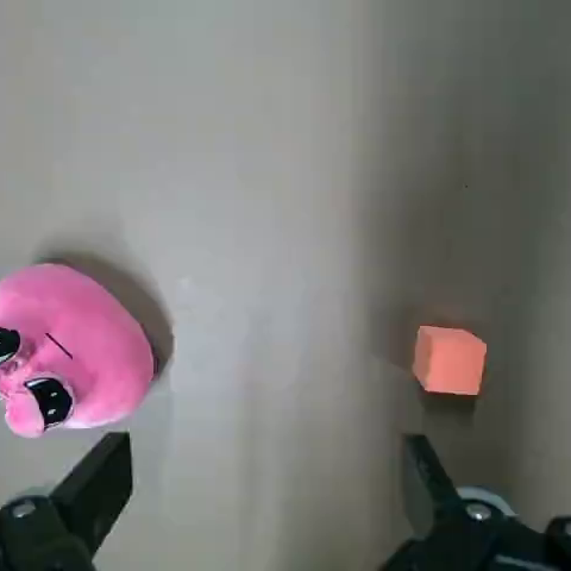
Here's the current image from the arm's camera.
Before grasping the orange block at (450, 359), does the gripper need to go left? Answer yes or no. no
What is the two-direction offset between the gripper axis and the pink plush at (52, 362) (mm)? Go 223 millimetres to the left and 50 millimetres down.
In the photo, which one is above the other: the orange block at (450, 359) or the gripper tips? In the photo, the orange block at (450, 359) is above the gripper tips.
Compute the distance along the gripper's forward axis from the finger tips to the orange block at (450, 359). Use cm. Approximately 35 centimetres.
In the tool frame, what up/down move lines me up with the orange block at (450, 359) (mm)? It's 68 millimetres down in the gripper's frame.
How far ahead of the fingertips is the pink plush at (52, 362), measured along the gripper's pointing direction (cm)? 27 centimetres more.
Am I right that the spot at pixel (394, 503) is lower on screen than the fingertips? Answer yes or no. Yes.
